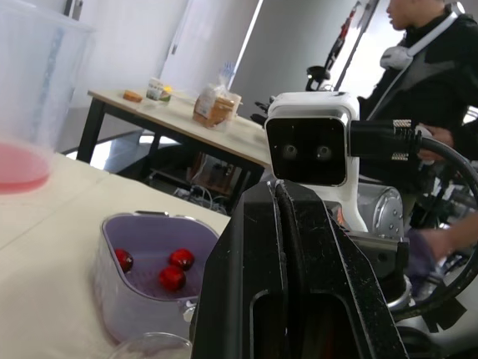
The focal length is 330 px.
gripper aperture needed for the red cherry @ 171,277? Measured across, the red cherry @ 171,277 comes to 3.1 cm.
